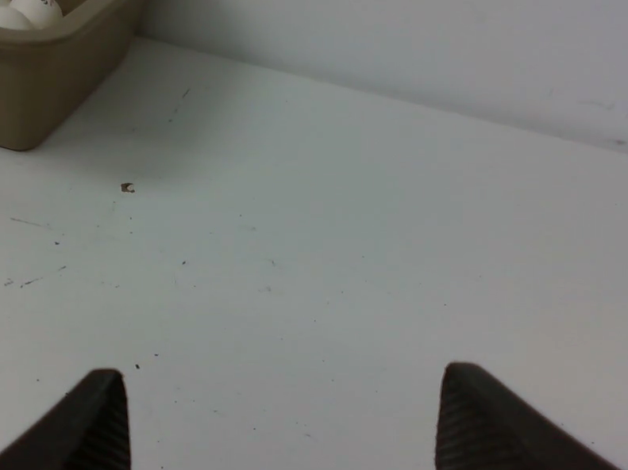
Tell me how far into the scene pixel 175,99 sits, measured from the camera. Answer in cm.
52.6 centimeters

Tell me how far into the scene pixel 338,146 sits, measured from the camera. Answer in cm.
51.7 centimeters

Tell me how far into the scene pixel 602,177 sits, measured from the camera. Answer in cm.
55.8 centimeters

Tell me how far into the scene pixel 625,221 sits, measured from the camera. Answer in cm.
51.5 centimeters

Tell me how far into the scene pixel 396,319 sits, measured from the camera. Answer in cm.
38.6 centimeters

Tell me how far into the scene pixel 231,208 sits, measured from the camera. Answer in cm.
43.4 centimeters

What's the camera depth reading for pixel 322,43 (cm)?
58.6 centimeters

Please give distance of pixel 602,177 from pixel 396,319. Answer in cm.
25.8 centimeters

